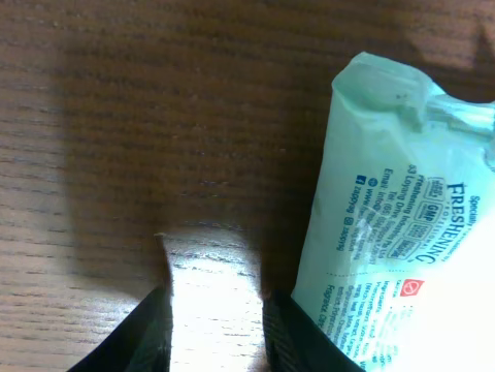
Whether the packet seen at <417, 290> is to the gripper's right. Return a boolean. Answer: True
